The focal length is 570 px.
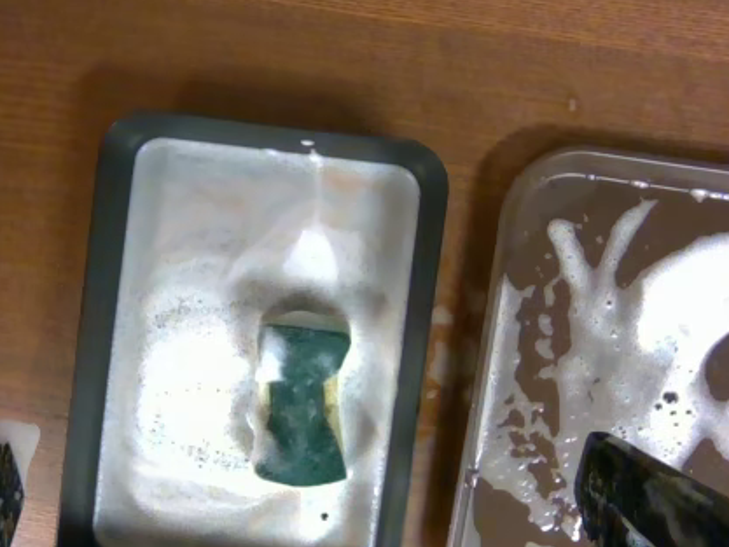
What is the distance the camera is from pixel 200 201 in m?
0.33

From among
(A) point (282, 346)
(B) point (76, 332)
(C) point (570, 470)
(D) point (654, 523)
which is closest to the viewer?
(D) point (654, 523)

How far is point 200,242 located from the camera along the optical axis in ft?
1.09

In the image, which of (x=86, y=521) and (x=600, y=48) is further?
(x=600, y=48)

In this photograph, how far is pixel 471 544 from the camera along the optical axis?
1.159 ft

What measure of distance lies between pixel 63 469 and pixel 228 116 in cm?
22.7

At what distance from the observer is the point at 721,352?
1.186ft

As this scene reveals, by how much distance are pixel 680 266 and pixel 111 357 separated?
34.5 centimetres

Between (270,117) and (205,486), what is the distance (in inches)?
8.93

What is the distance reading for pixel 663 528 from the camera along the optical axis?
7.9cm

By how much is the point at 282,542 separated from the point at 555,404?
18.4cm

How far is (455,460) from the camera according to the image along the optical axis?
353mm

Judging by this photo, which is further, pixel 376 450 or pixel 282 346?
pixel 376 450

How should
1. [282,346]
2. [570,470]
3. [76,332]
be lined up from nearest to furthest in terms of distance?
[282,346], [76,332], [570,470]

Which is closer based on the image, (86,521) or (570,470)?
(86,521)

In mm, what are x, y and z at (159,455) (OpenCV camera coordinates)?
(-124, 110, 333)

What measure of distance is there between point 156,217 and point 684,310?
320 mm

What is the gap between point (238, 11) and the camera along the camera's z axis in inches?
13.21

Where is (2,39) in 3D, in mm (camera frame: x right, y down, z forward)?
(-222, -144, 323)

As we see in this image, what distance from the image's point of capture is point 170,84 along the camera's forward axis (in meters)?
0.33

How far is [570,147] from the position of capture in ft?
1.14

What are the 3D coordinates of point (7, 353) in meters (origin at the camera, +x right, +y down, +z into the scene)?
(-0.220, 0.050, 0.327)

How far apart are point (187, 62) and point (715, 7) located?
319 millimetres
